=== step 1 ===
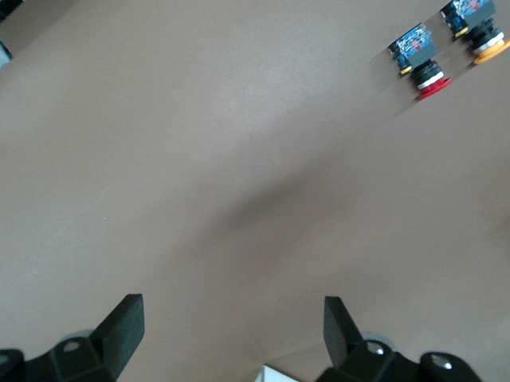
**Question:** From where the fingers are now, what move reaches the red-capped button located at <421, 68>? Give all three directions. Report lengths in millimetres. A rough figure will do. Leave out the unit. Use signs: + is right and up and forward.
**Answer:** [+208, +182, +218]

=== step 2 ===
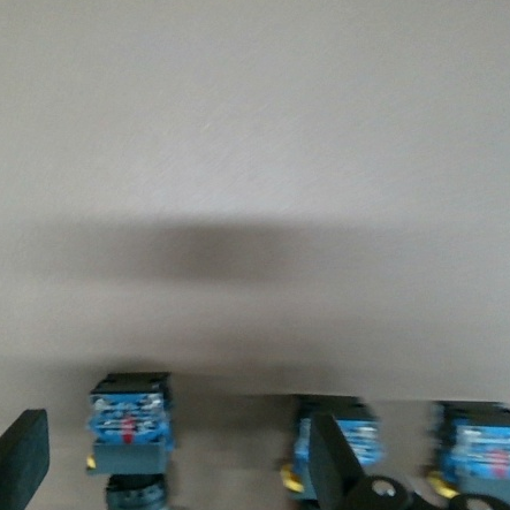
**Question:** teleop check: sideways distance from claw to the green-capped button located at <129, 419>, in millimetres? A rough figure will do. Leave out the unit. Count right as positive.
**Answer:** -26

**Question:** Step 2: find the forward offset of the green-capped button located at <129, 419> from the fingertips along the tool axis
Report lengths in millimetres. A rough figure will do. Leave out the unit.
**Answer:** 36

